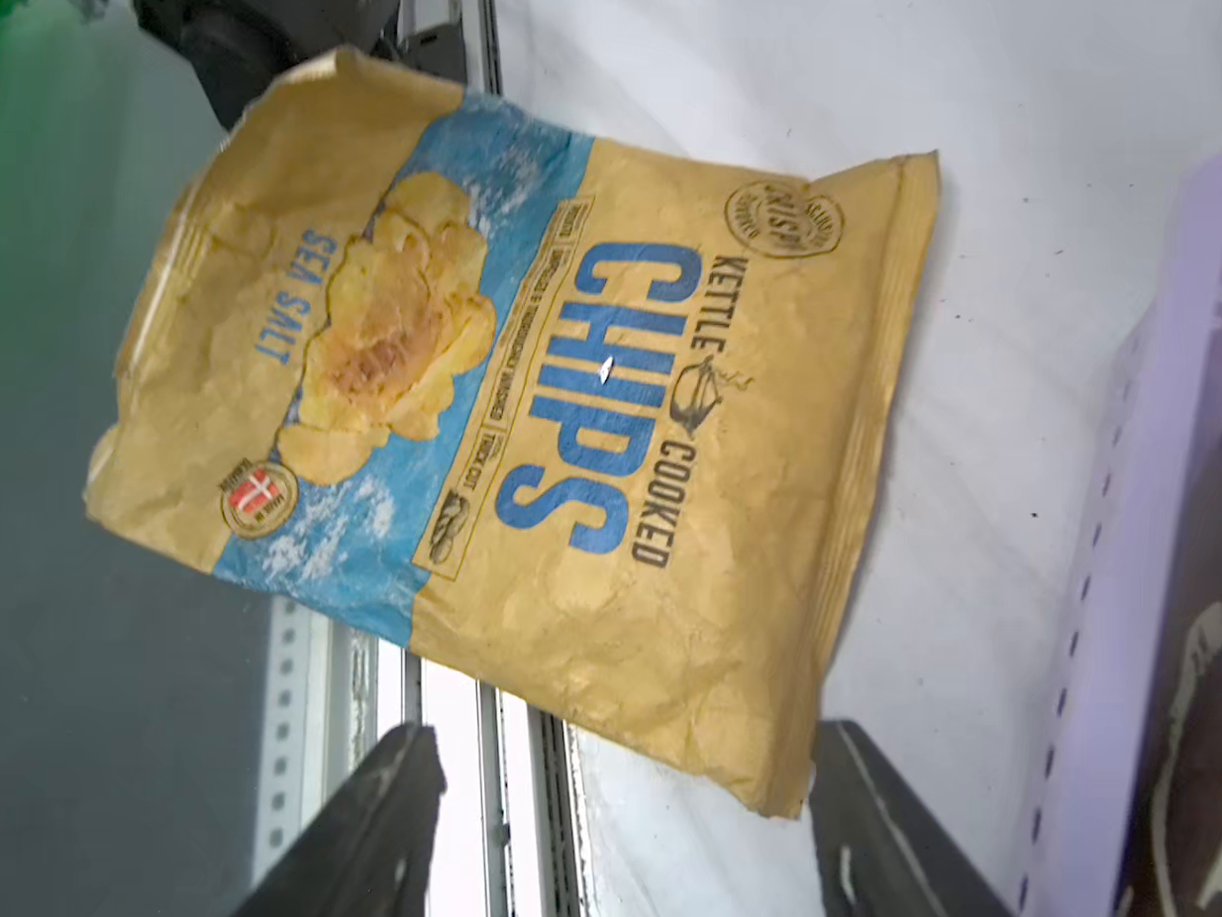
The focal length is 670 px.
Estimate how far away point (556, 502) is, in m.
0.230
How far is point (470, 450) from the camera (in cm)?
24.7
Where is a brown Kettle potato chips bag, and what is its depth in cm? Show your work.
Position in the image: (507, 367)
Edge pixels: (133, 319), (875, 490)
Span in the image = √((875 - 133)² + (490 - 319)²) = 761 px
True span ≈ 28.6 cm
Distance from the camera = focal length × true span / span in the image = 670 × 28.6 / 761 = 25.2 cm
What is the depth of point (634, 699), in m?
0.212
